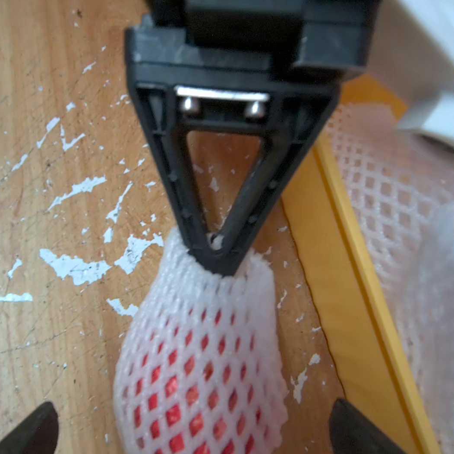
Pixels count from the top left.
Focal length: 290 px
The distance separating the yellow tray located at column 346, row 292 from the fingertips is 10.9 centimeters.
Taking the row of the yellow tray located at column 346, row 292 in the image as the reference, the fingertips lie below it.
